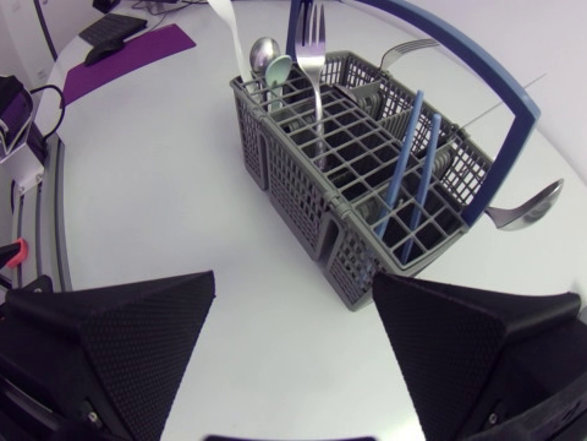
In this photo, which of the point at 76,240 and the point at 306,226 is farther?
the point at 76,240

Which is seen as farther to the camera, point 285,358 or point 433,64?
point 433,64

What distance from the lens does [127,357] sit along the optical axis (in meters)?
0.047

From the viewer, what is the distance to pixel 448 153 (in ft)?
0.690

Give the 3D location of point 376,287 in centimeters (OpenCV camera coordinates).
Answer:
(3.2, 2.6, 10.3)

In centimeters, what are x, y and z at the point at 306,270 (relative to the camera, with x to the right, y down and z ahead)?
(1.2, 4.8, 26.7)

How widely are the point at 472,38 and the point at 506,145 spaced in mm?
634

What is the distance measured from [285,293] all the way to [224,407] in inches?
4.83

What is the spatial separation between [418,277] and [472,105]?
40.7cm

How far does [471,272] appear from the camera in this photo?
266 mm

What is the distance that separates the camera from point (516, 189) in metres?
0.333

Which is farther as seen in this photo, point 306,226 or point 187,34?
point 187,34

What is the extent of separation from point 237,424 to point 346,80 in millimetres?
378

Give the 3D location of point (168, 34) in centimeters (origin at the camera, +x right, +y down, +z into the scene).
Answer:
(-33.7, -48.6, 56.2)

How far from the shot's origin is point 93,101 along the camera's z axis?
1.364 ft

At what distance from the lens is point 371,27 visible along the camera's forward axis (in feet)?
1.994

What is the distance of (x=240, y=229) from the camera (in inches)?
11.29

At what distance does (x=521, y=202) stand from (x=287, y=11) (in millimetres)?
767

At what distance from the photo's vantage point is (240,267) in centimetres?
26.5

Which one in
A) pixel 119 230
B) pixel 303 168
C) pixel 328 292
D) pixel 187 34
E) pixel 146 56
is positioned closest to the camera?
pixel 303 168

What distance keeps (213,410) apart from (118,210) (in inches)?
9.81

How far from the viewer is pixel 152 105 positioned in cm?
39.5

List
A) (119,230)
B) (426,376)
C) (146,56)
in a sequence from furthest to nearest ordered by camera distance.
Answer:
(146,56), (119,230), (426,376)
